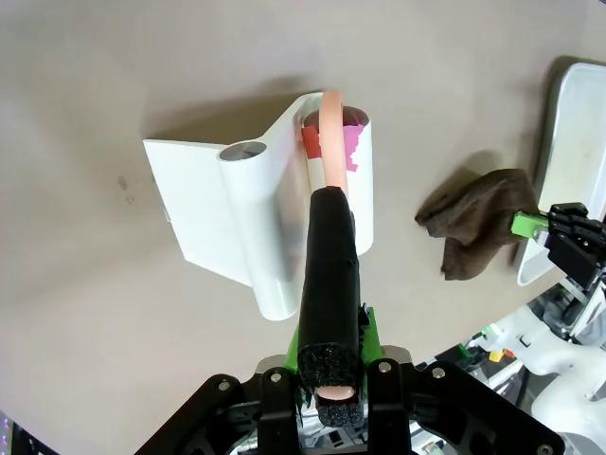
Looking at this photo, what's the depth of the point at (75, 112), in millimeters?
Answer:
Measured from the camera, the point at (75, 112) is 175 millimeters away.
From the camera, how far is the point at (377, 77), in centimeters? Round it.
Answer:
The point at (377, 77) sits 24 centimeters from the camera.
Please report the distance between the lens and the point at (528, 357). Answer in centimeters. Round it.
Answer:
The point at (528, 357) has a depth from the camera of 72 centimeters.
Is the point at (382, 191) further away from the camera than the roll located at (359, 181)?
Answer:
yes
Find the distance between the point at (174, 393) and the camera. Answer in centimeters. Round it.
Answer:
From where the picture was taken, the point at (174, 393) is about 36 centimeters away.
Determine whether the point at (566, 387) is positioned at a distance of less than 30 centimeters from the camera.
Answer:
no
